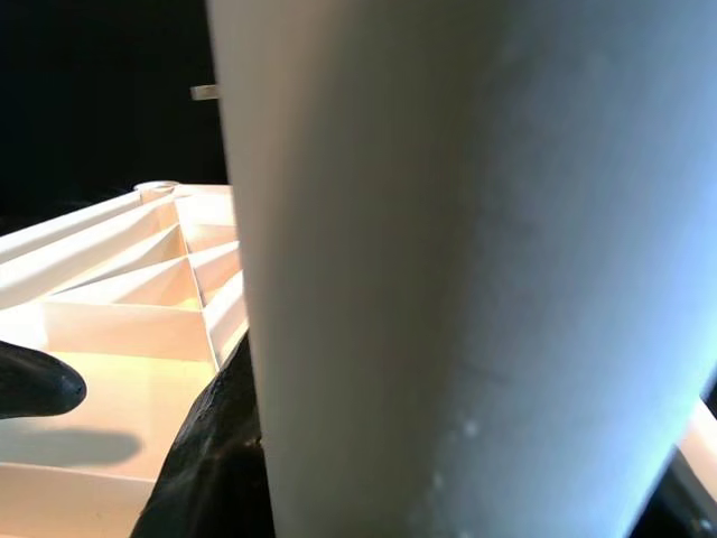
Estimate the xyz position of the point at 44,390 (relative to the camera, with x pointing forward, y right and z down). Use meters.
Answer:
(0.128, -0.089, 0.036)

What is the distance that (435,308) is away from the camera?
0.04 m

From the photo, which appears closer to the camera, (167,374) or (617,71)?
(617,71)

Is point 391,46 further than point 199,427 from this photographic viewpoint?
No

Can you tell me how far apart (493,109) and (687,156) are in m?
0.02

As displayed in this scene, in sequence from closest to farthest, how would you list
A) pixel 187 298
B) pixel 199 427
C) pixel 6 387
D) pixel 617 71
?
pixel 617 71
pixel 199 427
pixel 6 387
pixel 187 298

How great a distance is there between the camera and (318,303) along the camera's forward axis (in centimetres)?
4.8

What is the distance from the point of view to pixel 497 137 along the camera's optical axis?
0.125 feet

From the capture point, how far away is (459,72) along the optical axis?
0.123 feet

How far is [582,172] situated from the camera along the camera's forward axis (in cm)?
3.8

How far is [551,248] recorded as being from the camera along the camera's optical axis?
41 mm

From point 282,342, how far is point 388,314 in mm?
14

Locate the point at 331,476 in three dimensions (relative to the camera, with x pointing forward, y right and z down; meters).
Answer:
(0.058, -0.004, 0.027)

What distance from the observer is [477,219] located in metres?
0.04

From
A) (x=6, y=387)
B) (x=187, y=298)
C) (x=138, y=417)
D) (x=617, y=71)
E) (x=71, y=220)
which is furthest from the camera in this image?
(x=71, y=220)

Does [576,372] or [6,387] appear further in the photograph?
[6,387]

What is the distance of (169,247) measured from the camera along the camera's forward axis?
0.42m

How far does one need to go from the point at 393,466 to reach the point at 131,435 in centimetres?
17.9

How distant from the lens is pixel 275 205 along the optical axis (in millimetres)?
46

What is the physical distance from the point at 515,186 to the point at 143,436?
0.20m

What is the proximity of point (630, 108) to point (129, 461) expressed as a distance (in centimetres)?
20.5

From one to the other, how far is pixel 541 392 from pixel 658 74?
31 millimetres

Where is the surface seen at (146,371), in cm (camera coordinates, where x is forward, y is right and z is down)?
(23.7, -11.2, 5.7)
